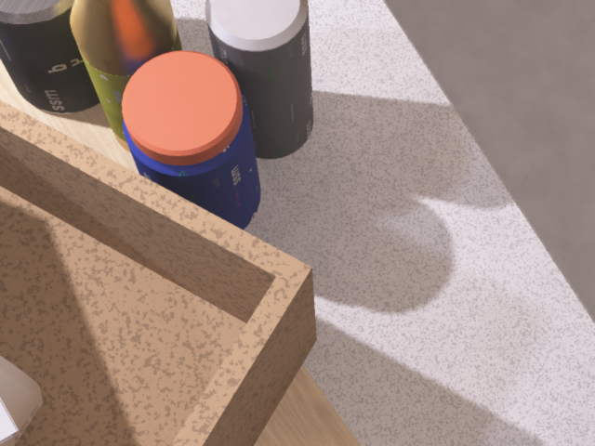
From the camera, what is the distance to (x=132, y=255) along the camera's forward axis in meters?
0.648

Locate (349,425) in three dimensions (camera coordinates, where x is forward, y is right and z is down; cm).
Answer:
(62.1, 2.9, 11.2)

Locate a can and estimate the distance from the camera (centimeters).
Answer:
[268, 67], 58.1 centimeters

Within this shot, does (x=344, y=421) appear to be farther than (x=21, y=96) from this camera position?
No

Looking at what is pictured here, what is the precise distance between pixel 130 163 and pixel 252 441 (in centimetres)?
19.1

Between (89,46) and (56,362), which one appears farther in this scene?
(56,362)

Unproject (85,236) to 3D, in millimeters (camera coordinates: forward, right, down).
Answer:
(666, -126, 8)

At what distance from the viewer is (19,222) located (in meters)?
0.671

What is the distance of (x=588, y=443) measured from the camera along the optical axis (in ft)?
2.011

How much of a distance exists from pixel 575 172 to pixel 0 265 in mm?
911

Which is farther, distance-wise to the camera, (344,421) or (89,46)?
(344,421)

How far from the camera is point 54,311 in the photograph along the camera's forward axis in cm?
64.8

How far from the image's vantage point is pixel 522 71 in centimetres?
145.9

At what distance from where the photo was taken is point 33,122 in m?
0.564

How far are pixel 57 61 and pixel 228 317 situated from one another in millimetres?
176

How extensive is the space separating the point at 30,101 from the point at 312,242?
0.649 feet

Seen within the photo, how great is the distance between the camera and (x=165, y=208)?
0.543 metres

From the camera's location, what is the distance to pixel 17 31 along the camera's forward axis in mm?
609
